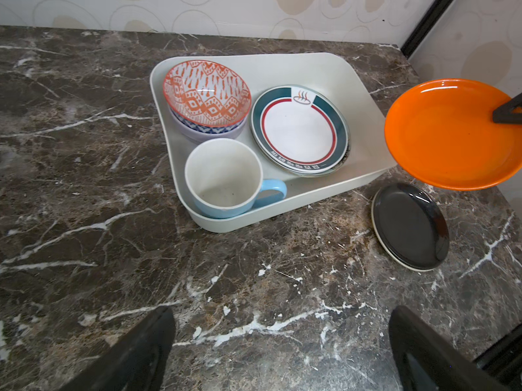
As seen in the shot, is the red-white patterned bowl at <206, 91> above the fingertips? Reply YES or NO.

YES.

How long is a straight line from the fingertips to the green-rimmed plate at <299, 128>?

361mm.

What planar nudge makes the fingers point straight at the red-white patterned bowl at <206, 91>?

115mm to the left, 68mm up.

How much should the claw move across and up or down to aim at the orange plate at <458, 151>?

224mm to the right, 11mm up.

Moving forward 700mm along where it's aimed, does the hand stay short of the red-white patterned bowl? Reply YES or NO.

NO.

